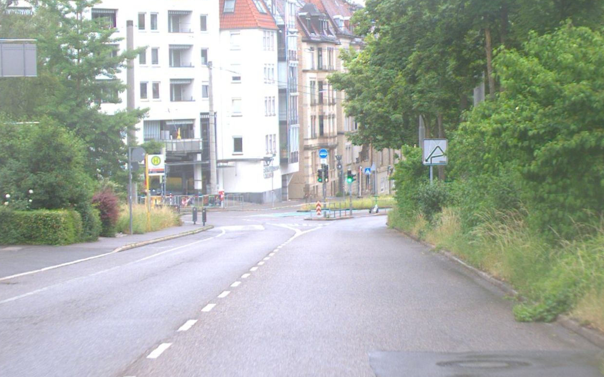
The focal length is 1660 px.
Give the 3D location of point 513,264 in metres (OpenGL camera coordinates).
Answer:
(3.55, -1.28, -27.80)

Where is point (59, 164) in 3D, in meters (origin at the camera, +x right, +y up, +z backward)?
(-7.60, 0.74, -52.37)

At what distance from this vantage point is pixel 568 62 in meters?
24.3

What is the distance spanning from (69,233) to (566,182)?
96.8ft

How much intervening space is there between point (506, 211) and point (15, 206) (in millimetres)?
23897

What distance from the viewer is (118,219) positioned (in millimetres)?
61825

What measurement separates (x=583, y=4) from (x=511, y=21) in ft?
39.2

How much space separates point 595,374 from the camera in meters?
13.9

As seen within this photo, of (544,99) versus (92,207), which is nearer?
(544,99)

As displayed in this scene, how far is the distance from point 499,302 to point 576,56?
3551mm

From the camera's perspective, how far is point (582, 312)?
18.9 m

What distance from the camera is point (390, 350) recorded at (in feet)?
51.9

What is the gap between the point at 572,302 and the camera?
19426 mm

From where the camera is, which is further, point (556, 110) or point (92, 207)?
point (92, 207)

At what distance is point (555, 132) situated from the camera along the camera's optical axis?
22.8 meters

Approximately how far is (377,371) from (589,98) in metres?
8.74

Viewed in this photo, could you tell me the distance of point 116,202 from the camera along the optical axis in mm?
61756

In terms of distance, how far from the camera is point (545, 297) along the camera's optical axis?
2170 centimetres

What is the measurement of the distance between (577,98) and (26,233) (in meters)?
31.1

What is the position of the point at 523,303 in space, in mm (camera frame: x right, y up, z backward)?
(2957, -1519, -22023)

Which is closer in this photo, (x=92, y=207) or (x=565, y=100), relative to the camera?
(x=565, y=100)
